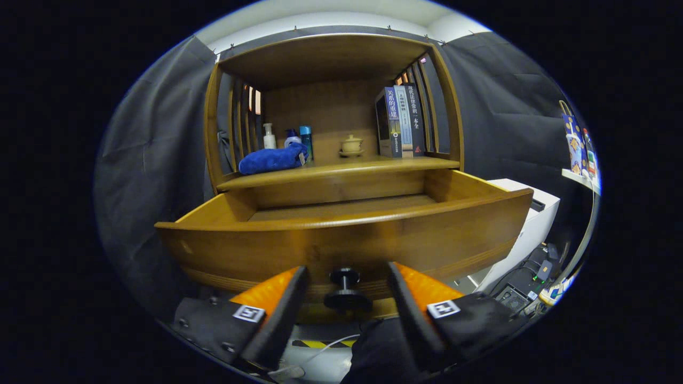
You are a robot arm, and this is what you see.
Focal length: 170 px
Range to the spot at pixel 237,281?
(a) 9.4 centimeters
(b) 17.5 centimeters
(c) 60.9 centimeters
(d) 32.6 centimeters
=> b
From where the camera is, is the spot at pixel 435,175 the more distant one compared to the spot at pixel 283,236?
(a) No
(b) Yes
=> b
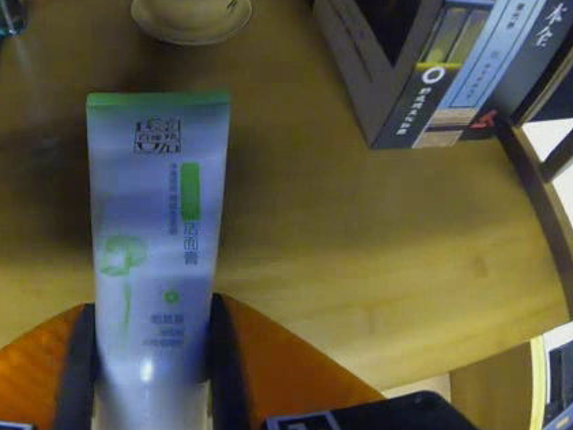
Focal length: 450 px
Range to the spot at pixel 395,206?
(a) 26.9 centimeters
(b) 45.7 centimeters
=> a
From where the camera is, is the spot at pixel 313,285 the more distant one compared to the spot at pixel 154,74?
(a) No
(b) Yes
=> a
